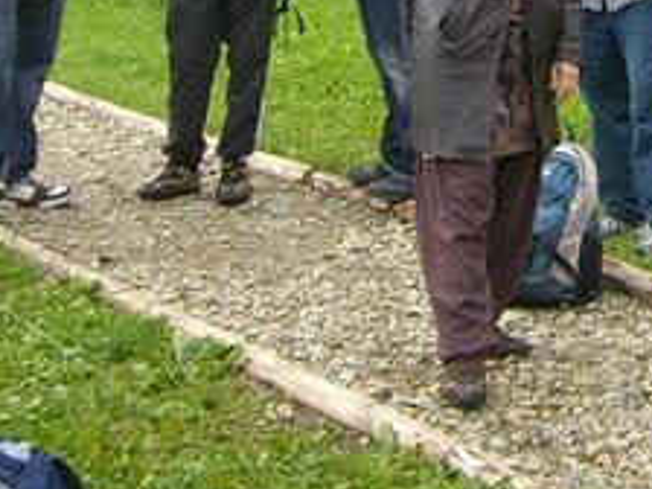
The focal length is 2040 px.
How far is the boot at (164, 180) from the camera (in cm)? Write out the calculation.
Edges: (136, 190), (200, 182)
Actual span across the view ≈ 23.4 cm
Apparent span = √((200 − 136)² + (190 − 182)²) = 64 px
Depth = focal length × actual span / apparent span = 2040 × 23.4 / 64 = 745.9 cm
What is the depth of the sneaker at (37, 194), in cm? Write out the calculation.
Edges: (4, 189), (72, 197)
Actual span across the view ≈ 23.9 cm
Apparent span = √((72 − 4)² + (197 − 189)²) = 68 px
Depth = focal length × actual span / apparent span = 2040 × 23.9 / 68 = 717.0 cm
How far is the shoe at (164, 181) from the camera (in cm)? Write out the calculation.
Edges: (137, 189), (201, 182)
Actual span across the view ≈ 23.4 cm
Apparent span = √((201 − 137)² + (189 − 182)²) = 64 px
Depth = focal length × actual span / apparent span = 2040 × 23.4 / 64 = 745.9 cm
